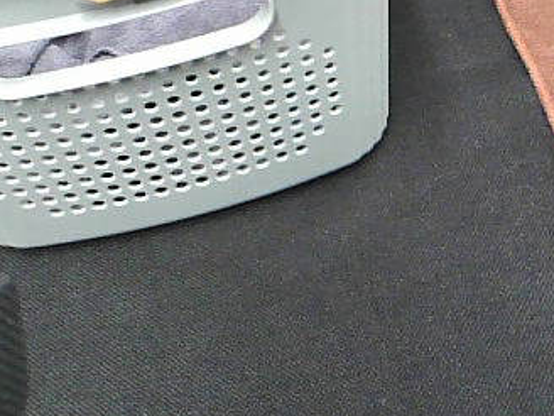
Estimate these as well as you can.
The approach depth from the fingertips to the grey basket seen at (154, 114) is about 9.5 in.
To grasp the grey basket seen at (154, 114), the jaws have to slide left.
